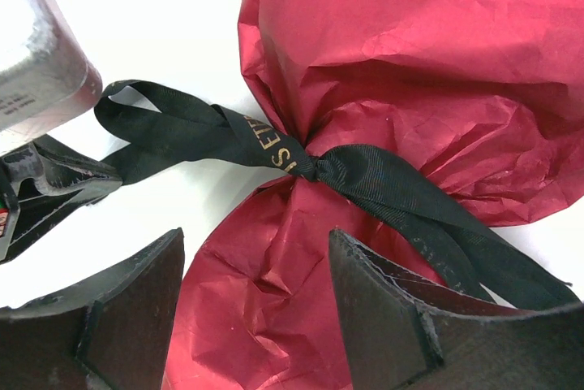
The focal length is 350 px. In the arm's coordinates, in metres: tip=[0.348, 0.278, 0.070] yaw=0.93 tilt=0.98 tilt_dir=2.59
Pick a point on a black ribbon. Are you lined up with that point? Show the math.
Black ribbon: at (196, 130)
Going straight down, the gripper lands at: (264, 234)
Gap right in the image ≈ -0.040 m
Gap up in the image ≈ 0.059 m
Image right, in the arm's axes = (cos(yaw), sin(yaw)) = (cos(0.93), sin(0.93)) = (0.598, 0.802)
Image up, in the arm's axes = (-sin(yaw), cos(yaw)) = (-0.802, 0.598)
Move = gap right × image right + gap up × image up = -0.040 × (0.598, 0.802) + 0.059 × (-0.802, 0.598) = (-0.071, 0.003) m
New position = tip + move = (0.348, 0.278) + (-0.071, 0.003) = (0.277, 0.281) m
Length of the move = √((-0.071)² + 0.003²) = 0.071 m
Lined up (within 0.02 m)? 0.071 ≥ 0.02, so no
